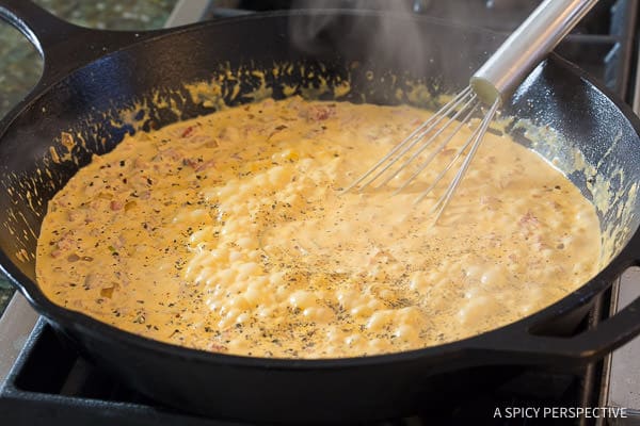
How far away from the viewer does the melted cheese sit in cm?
56.3
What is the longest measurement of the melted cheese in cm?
26.5
